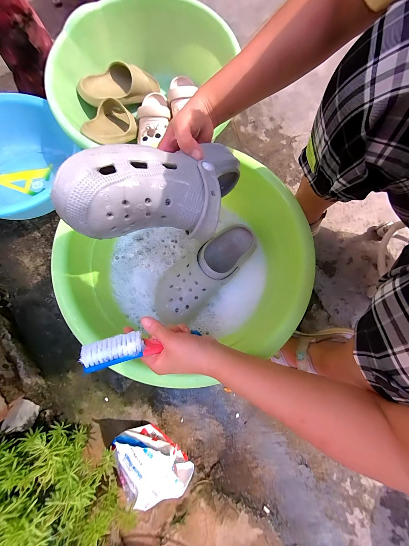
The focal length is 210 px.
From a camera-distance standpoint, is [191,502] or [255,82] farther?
[191,502]

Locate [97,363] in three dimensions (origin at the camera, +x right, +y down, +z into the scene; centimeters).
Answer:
(-13.4, 11.2, 25.6)

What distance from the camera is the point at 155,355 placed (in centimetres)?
28.0

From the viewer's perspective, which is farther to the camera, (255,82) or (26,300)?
(26,300)

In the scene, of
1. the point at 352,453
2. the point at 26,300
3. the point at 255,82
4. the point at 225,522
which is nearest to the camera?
the point at 352,453

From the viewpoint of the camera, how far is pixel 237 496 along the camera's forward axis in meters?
0.42

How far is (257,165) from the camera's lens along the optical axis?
41.6cm

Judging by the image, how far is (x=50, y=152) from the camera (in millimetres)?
630

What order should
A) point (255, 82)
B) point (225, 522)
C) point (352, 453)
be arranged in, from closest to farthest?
point (352, 453) < point (255, 82) < point (225, 522)

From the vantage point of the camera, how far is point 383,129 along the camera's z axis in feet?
0.64

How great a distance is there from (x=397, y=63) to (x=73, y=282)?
45.7 centimetres

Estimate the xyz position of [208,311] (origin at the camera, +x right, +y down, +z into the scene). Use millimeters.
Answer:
(10, 86, 455)

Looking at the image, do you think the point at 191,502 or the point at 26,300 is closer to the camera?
the point at 191,502

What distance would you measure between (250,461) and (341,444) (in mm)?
342

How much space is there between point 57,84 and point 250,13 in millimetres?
873

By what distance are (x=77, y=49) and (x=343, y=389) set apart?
0.92 metres

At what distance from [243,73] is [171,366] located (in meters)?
0.40

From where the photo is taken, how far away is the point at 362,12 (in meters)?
0.23

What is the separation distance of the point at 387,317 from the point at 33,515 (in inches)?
17.42

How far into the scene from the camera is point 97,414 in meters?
0.44

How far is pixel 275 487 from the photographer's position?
0.43 metres

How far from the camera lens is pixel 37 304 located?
496 millimetres

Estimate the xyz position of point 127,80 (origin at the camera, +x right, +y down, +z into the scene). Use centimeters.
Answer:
(-24.0, -59.6, 63.7)
